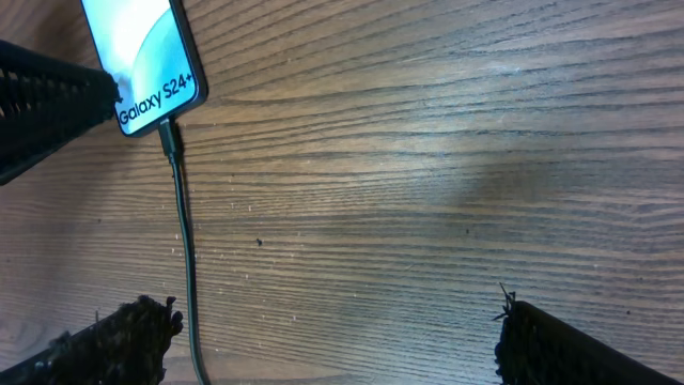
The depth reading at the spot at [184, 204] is 223 millimetres.
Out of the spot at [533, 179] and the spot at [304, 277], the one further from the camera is the spot at [304, 277].
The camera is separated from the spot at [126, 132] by 228 millimetres.
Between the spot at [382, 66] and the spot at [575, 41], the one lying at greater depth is the spot at [382, 66].
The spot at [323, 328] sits 196 millimetres from the camera.
